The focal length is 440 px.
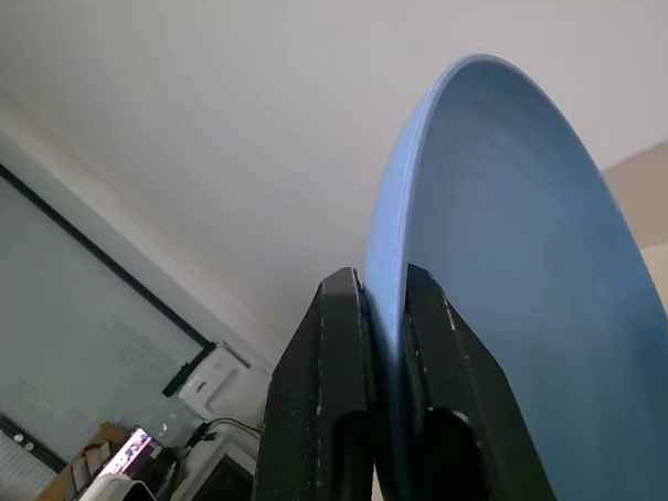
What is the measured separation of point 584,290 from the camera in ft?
0.64

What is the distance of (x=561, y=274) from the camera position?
188mm

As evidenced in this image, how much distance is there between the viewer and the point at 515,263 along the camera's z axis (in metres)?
0.17

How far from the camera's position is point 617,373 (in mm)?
181

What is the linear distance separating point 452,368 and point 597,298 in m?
0.17

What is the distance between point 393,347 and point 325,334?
0.01m

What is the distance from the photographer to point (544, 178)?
0.19 metres

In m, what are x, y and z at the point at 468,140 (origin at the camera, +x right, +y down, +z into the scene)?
(0.046, -0.038, 0.148)

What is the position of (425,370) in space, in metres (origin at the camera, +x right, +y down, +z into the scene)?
(0.013, 0.017, 0.063)

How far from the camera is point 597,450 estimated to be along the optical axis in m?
0.16

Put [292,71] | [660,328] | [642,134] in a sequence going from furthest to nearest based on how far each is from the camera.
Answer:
[292,71] → [642,134] → [660,328]

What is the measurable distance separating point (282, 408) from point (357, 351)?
0.045 feet

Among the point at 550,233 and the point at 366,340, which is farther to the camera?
the point at 550,233

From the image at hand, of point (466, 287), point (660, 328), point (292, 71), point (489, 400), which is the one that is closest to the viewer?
point (489, 400)

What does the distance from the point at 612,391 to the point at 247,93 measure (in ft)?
2.73

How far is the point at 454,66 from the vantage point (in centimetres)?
12.0

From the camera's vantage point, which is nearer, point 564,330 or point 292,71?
point 564,330

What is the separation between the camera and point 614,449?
0.16m

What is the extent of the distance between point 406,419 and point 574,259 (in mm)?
164

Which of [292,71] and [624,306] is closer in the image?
[624,306]

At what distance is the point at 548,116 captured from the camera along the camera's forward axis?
0.572 feet

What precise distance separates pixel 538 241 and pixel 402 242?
12.8 centimetres

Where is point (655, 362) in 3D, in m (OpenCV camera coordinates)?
(0.140, 0.049, 0.189)
